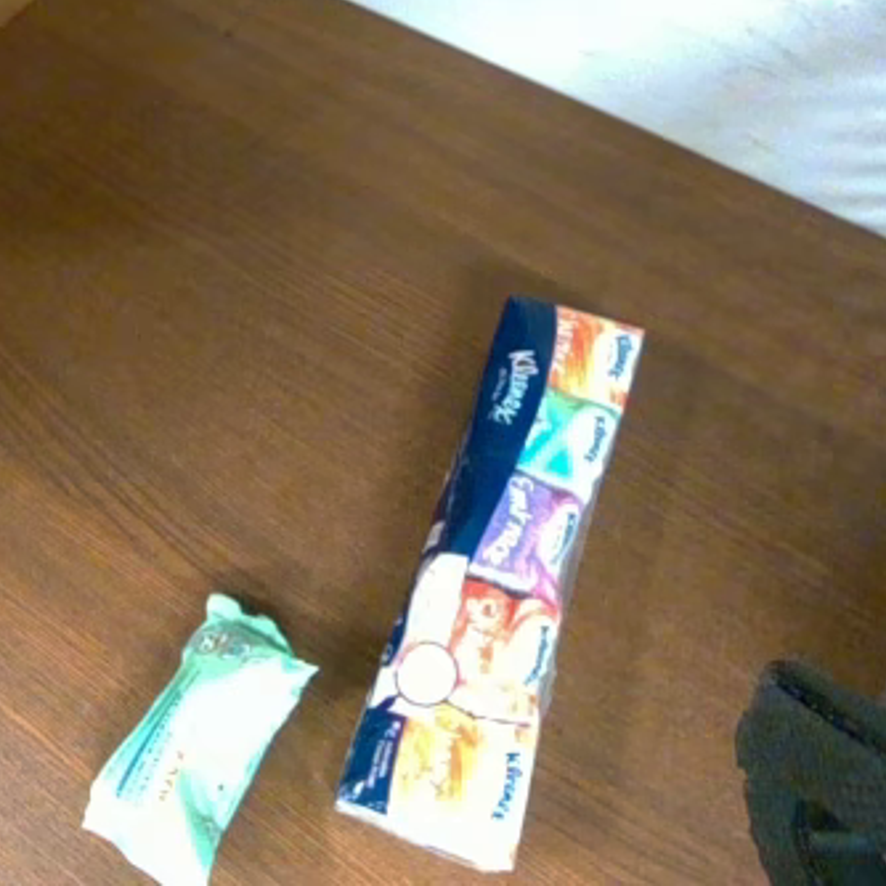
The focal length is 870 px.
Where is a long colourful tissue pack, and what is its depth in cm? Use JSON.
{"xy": [439, 770], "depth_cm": 34.9}
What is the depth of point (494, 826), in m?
0.34
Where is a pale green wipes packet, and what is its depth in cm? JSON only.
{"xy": [173, 781], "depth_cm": 37.1}
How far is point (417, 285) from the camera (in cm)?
53.1
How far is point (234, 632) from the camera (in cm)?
40.0
